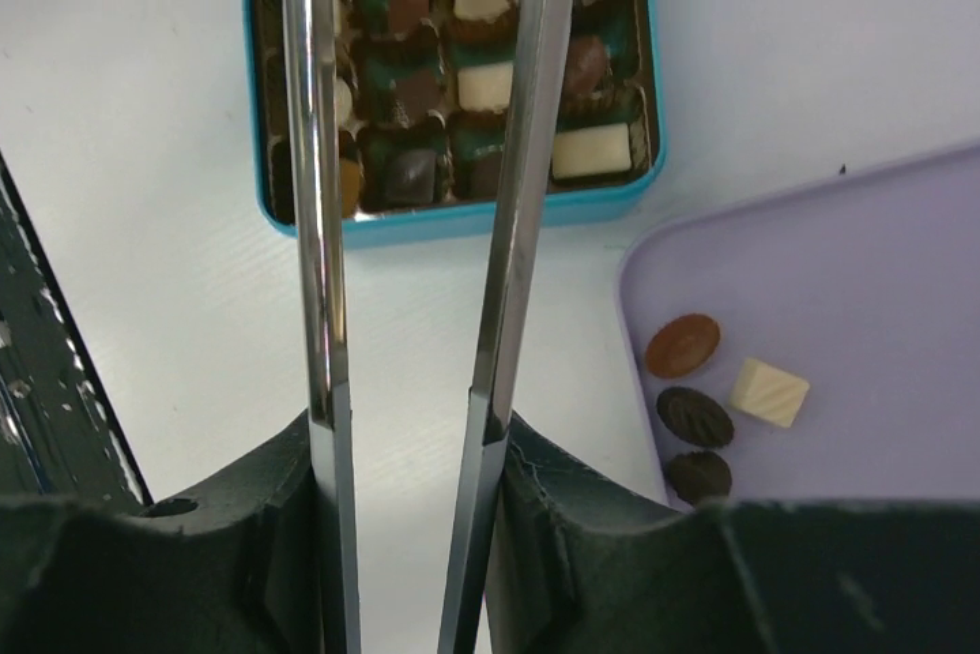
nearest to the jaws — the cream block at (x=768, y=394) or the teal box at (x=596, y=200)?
My pick is the teal box.
